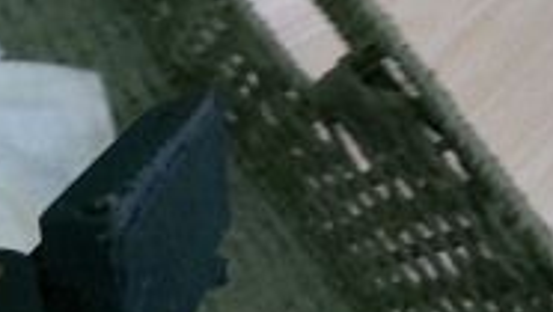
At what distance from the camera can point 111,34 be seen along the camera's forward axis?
0.248 m

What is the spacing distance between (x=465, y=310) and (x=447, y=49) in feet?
0.543

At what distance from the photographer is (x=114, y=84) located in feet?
0.798

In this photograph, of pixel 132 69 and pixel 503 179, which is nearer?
pixel 503 179

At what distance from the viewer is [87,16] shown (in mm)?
246

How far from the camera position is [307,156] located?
0.216 m

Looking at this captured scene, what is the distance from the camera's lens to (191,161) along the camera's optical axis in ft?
0.287

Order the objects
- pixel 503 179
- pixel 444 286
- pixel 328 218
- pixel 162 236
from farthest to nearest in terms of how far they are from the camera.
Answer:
pixel 328 218, pixel 444 286, pixel 503 179, pixel 162 236

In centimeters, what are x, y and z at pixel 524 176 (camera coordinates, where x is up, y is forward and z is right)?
(-1.1, 31.6, 12.7)

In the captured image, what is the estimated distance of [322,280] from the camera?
0.253 meters

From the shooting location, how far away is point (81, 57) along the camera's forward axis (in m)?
0.241

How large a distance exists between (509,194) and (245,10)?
0.317ft

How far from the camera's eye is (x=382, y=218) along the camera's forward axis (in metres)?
0.204

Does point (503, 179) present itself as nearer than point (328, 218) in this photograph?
Yes

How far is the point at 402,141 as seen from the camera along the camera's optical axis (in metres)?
0.172

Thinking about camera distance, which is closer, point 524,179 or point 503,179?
point 503,179

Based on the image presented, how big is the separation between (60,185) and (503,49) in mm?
237

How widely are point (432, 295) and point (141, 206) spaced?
0.495ft

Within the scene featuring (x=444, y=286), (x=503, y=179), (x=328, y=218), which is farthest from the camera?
(x=328, y=218)

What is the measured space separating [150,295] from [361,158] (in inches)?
4.89

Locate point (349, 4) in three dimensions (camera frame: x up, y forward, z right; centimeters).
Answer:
(3.7, 15.5, 1.8)

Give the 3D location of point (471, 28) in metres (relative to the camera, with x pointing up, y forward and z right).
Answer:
(0.069, 0.333, 0.105)

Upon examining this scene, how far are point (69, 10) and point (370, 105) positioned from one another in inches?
5.04
